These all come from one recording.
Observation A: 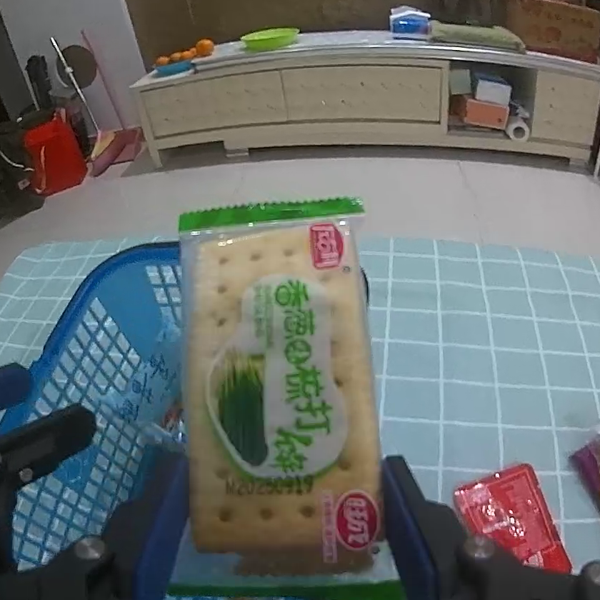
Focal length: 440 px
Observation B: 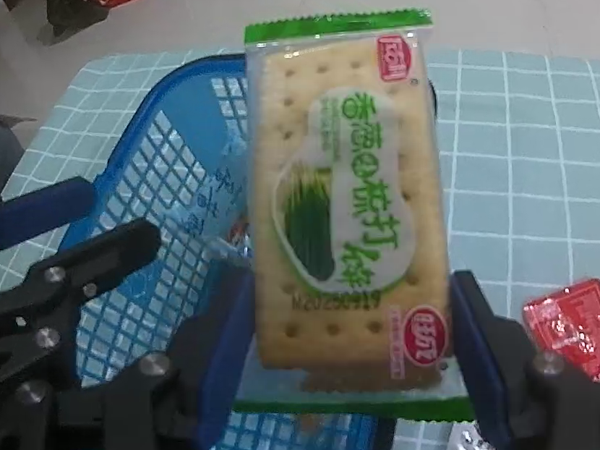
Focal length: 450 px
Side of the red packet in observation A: right.
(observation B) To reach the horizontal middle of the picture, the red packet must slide left.
